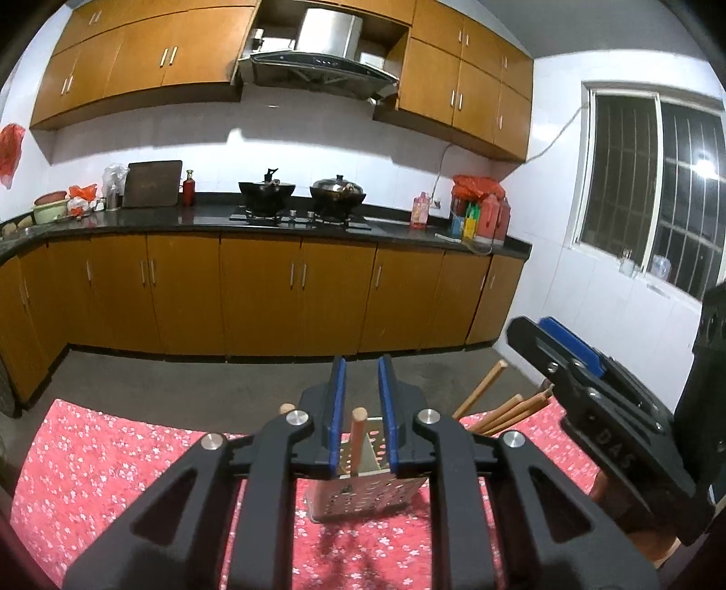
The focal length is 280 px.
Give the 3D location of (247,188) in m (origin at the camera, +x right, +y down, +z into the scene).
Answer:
(-0.595, -0.561, 1.287)

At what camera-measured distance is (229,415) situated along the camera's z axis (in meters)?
1.089

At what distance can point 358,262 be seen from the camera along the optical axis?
1403 millimetres

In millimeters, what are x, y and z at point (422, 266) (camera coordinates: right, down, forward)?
(337, -167, 1528)

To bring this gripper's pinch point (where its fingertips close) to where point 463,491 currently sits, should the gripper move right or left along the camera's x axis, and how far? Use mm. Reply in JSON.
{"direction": "right", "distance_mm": 24}

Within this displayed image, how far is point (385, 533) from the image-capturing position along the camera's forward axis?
0.844ft

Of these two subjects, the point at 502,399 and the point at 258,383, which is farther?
the point at 502,399

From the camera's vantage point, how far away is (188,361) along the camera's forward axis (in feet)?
4.398

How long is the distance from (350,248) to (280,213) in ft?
1.449

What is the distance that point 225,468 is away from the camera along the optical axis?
0.060 m

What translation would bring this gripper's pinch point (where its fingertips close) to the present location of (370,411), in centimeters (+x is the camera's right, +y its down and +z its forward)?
(4.6, 53.5, 116.9)

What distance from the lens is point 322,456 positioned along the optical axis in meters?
0.067

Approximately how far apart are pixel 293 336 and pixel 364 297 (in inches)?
17.19

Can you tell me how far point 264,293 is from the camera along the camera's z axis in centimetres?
131.1

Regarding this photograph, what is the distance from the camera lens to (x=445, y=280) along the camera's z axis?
161.9cm

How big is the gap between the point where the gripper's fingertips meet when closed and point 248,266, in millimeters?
1234

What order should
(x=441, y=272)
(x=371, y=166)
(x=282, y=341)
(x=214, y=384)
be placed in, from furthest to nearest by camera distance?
(x=371, y=166) → (x=441, y=272) → (x=282, y=341) → (x=214, y=384)

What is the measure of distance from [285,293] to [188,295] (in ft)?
1.647

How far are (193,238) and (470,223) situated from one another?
71.14 inches

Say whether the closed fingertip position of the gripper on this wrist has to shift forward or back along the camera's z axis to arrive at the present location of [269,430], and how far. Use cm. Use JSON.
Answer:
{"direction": "back", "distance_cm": 5.9}

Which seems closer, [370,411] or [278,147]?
[370,411]

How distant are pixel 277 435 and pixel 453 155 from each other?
229.3 cm

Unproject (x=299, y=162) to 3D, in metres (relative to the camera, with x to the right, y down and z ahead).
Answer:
(-0.401, -0.856, 1.617)

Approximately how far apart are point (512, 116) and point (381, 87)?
40.03 inches

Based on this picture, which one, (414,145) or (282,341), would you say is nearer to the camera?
(282,341)

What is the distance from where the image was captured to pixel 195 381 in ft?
3.992

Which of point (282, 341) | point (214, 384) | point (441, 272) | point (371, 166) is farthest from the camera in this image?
point (371, 166)
